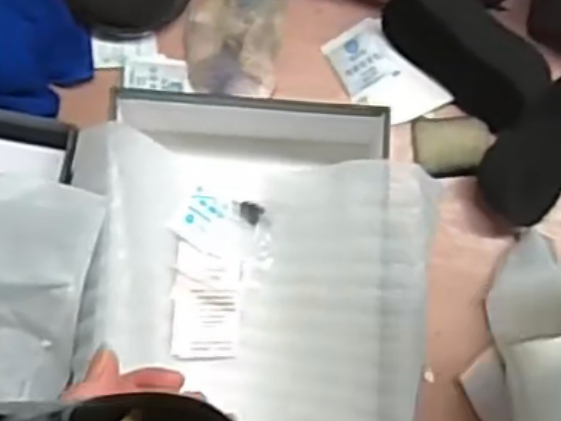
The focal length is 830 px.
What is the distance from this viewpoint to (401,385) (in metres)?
0.508

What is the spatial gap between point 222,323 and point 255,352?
3.1cm

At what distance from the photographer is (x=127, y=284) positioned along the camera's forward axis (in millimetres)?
511

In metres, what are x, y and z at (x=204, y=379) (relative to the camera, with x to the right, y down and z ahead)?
(-0.054, 0.121, 0.591)

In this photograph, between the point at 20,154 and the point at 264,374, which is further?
the point at 20,154

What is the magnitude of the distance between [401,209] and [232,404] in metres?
0.188

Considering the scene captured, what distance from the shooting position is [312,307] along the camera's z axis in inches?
22.18

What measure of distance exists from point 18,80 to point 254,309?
0.748 ft

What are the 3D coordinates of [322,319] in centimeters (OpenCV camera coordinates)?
(2.8, 7.4, 55.8)

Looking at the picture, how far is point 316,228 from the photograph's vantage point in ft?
1.845

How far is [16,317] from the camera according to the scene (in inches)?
19.76

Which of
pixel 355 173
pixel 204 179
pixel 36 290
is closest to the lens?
pixel 36 290

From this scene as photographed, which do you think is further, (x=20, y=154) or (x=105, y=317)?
(x=20, y=154)

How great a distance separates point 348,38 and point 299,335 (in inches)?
8.89

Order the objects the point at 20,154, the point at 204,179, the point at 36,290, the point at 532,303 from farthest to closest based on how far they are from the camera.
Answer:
the point at 20,154 > the point at 204,179 > the point at 36,290 > the point at 532,303

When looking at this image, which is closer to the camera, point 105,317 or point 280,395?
point 105,317

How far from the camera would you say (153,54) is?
2.067 feet

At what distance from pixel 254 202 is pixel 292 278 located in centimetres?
6.6

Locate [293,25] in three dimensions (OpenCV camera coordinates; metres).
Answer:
(0.011, -0.138, 0.634)

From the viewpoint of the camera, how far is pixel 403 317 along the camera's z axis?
1.685ft

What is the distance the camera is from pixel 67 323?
51.1 cm

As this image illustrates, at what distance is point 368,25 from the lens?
625 mm

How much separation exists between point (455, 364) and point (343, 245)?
0.134 m
